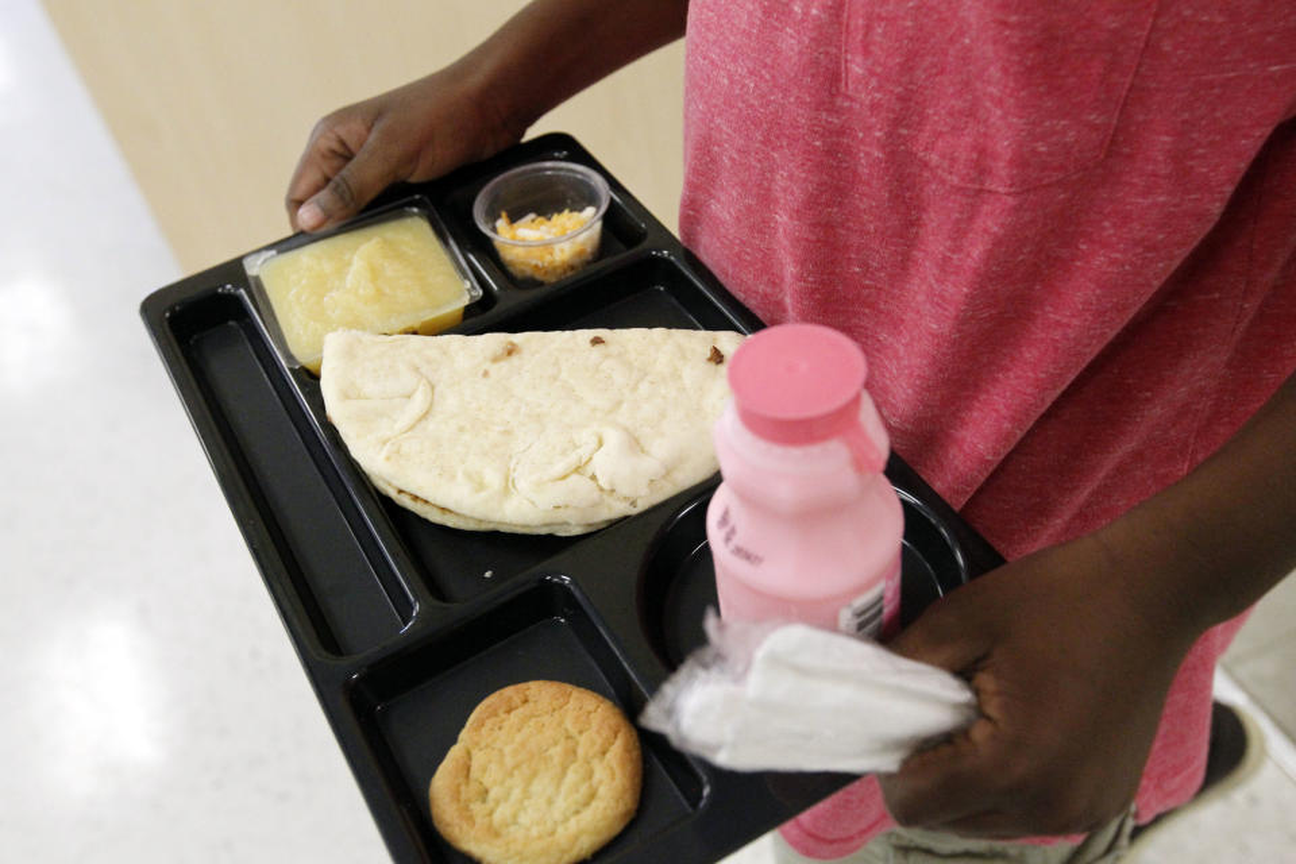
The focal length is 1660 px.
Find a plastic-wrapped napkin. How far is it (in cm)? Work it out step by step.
Location: (803, 702)
Edge pixels: (652, 697), (976, 710)
Apparent size = √((976 − 652)² + (710 − 697)²) = 324 px
Physical size ≈ 9.7 cm
Depth = focal length × physical size ÷ apparent size = 1660 × 9.7 ÷ 324 = 49.7 cm
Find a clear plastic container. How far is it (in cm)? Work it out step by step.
Location: (359, 282)
Edge pixels: (257, 301), (465, 263)
Apparent size = √((465 − 257)² + (301 − 263)²) = 211 px
Physical size ≈ 10.1 cm
Depth = focal length × physical size ÷ apparent size = 1660 × 10.1 ÷ 211 = 79.5 cm
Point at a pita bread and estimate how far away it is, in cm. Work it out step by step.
Location: (531, 421)
Edge pixels: (328, 417), (717, 417)
Apparent size = 717 − 328 = 389 px
Physical size ≈ 16.6 cm
Depth = focal length × physical size ÷ apparent size = 1660 × 16.6 ÷ 389 = 70.8 cm
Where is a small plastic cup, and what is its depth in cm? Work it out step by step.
Location: (544, 204)
Edge pixels: (481, 230), (609, 200)
Apparent size = √((609 − 481)² + (230 − 200)²) = 131 px
Physical size ≈ 6.7 cm
Depth = focal length × physical size ÷ apparent size = 1660 × 6.7 ÷ 131 = 84.9 cm
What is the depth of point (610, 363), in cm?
73.1
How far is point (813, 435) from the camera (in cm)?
48.6
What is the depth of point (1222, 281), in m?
0.63
